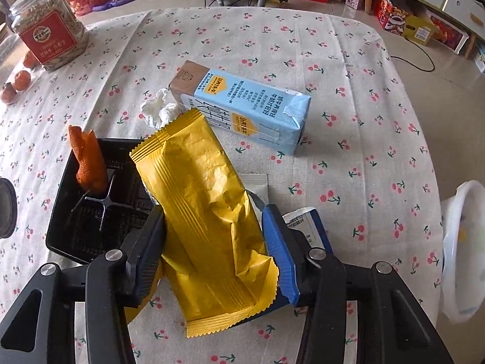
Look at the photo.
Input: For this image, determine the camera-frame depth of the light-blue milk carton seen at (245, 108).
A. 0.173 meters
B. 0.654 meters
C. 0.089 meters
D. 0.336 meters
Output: A. 0.173 meters
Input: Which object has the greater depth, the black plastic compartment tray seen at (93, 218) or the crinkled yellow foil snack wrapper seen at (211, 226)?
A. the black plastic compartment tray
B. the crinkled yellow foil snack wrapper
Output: A. the black plastic compartment tray
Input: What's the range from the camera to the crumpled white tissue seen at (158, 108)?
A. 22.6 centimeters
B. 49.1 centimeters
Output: A. 22.6 centimeters
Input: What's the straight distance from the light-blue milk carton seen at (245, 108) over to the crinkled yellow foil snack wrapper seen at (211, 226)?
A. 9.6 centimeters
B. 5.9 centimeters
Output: A. 9.6 centimeters
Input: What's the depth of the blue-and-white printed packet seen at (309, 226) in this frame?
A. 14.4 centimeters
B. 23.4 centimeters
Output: A. 14.4 centimeters
